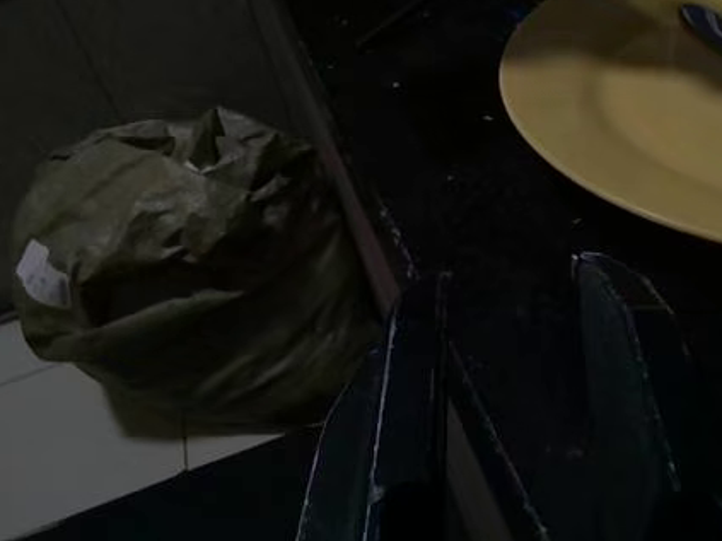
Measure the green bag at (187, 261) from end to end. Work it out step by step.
True size ≈ 48.8 cm
Opposite edges: (164, 121), (214, 421)
Size in pixels = √((214 − 164)² + (421 − 121)²) = 304 px
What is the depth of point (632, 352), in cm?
7.9
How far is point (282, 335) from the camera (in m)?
1.052
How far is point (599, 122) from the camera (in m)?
0.231
